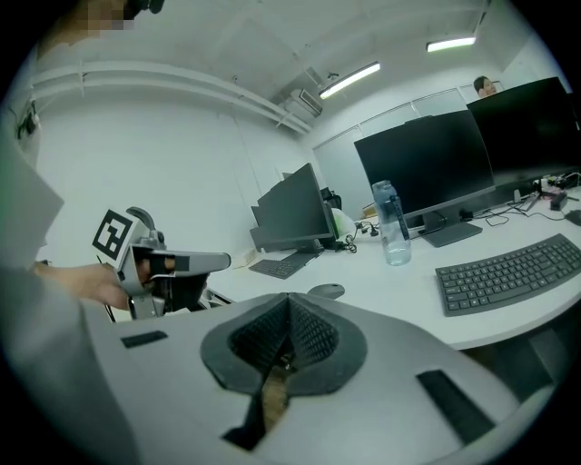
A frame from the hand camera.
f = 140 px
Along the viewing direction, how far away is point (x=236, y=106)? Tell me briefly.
Maybe 183.2 cm.
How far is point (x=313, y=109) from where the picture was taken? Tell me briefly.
It's about 239.1 cm away.
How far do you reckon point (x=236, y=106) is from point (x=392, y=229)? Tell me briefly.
Around 286.4 cm, point to point.
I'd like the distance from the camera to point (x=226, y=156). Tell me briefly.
I'd estimate 154.1 cm.
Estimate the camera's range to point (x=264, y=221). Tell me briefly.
Its depth is about 95.5 cm.
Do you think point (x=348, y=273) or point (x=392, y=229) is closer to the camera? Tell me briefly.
Closer: point (x=392, y=229)
